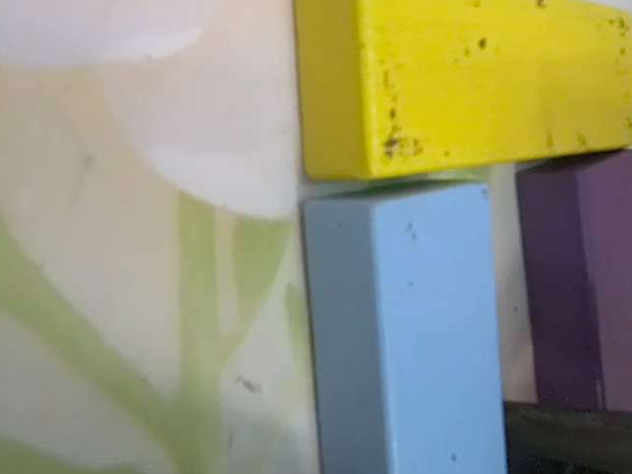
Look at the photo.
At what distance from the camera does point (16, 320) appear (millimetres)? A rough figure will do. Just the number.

73

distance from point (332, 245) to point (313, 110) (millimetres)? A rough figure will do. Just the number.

18

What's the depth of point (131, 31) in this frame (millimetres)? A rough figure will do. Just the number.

79

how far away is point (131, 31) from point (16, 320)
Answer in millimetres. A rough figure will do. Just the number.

34

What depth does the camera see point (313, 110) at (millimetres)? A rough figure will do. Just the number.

94

